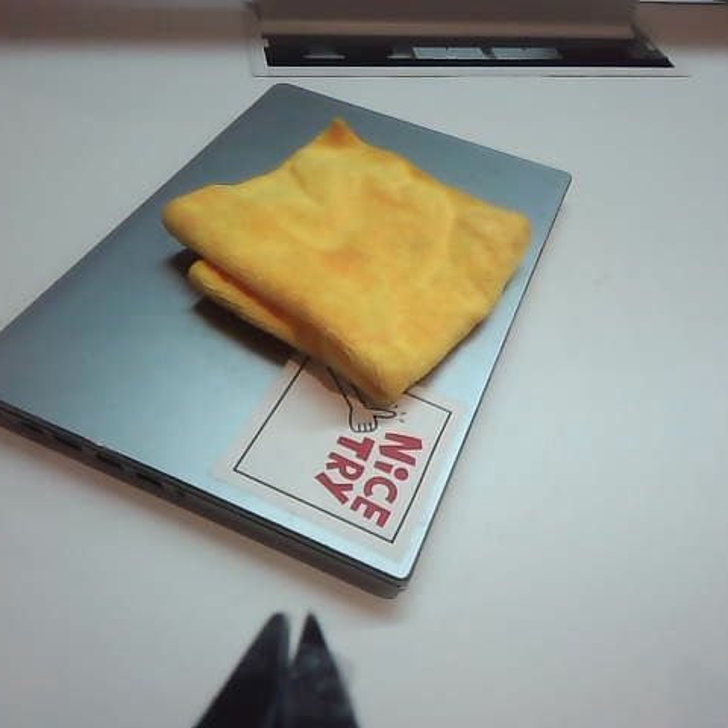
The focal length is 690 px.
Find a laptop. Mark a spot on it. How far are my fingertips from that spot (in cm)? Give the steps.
Where the fingertips would meet: pixel (294, 641), depth ≈ 9.5 cm
Laptop: pixel (93, 342), depth ≈ 34.2 cm
Forward = object depth − fingertip depth = 34.2 − 9.5 = 24.7 cm
Right of the fingertips ≈ -12.4 cm
Down from the fingertips ≈ -5.0 cm
Distance = √(forward² + right² + down²) = √(24.7² + (-12.4)² + (-5.0)²) = 28.1 cm
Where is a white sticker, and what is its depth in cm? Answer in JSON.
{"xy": [349, 446], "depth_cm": 31.6}
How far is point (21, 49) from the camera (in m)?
0.568
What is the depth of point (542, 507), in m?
0.327
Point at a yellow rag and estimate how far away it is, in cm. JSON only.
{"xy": [357, 258], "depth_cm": 36.5}
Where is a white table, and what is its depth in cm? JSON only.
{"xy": [652, 502], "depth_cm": 33.4}
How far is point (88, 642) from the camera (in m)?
0.269
